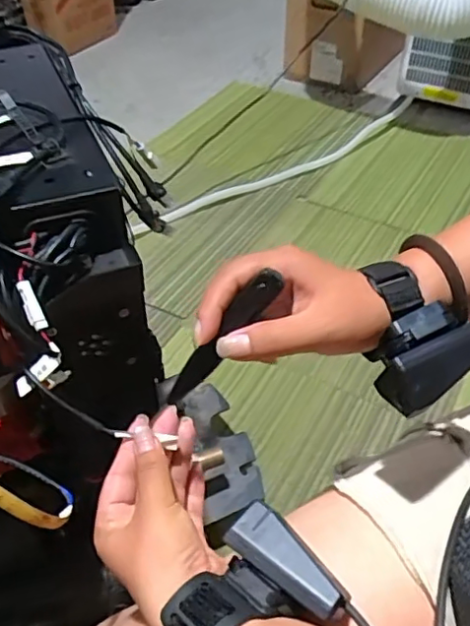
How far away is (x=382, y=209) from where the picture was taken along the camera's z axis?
1.424 meters

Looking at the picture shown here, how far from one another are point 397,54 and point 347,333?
183.3cm

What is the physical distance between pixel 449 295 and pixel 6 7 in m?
2.289

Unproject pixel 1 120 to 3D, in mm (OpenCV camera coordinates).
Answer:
(-173, -143, 449)

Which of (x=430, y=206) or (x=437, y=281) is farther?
(x=430, y=206)

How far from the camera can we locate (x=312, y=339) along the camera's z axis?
311mm

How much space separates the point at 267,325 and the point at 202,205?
1.148 m

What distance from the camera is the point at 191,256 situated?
52.28 inches

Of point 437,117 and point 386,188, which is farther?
point 437,117

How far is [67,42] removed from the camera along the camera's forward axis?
7.822 ft

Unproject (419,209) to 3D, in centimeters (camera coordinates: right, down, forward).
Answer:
(43.4, -24.4, 143.7)

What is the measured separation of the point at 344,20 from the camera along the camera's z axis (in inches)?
67.83

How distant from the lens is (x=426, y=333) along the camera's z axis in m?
0.321

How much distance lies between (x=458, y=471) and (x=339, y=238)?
100.1cm

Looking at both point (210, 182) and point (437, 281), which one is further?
point (210, 182)

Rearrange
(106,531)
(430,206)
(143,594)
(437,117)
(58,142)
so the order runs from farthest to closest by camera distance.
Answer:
(437,117) > (430,206) > (58,142) > (106,531) > (143,594)

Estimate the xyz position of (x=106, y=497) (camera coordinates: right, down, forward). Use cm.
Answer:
(-7.6, 11.0, 35.2)

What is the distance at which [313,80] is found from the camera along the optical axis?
1.849 m

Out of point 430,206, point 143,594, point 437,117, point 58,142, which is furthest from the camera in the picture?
point 437,117

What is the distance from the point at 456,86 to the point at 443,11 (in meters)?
0.312

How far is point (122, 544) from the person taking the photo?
0.324 m

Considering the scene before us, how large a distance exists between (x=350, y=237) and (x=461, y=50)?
27.26 inches

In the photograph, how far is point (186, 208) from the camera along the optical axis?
55.78 inches
